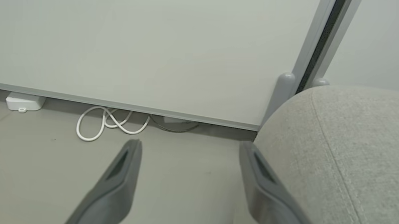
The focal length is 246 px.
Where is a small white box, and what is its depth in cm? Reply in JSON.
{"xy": [24, 102], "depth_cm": 71.5}
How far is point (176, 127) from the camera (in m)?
0.74
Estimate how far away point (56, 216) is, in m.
0.49
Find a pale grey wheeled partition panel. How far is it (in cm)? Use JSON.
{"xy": [114, 27], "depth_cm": 55.1}
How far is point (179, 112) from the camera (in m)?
0.68
